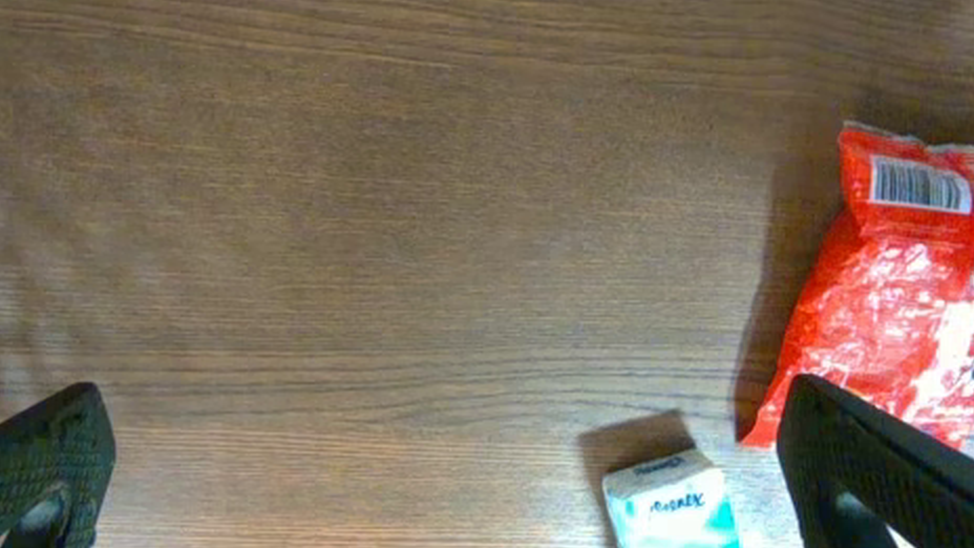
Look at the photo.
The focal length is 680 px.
Which way, right or left, should the red snack bag seen at x=918, y=282 be shifted to be centred horizontally in the image?
left
is the red snack bag seen at x=918, y=282 down or up from the teal-and-white Kleenex tissue pack in the frame
up
Imagine someone sliding the teal-and-white Kleenex tissue pack over to the red snack bag seen at x=918, y=282. Right or left, in the image?
right
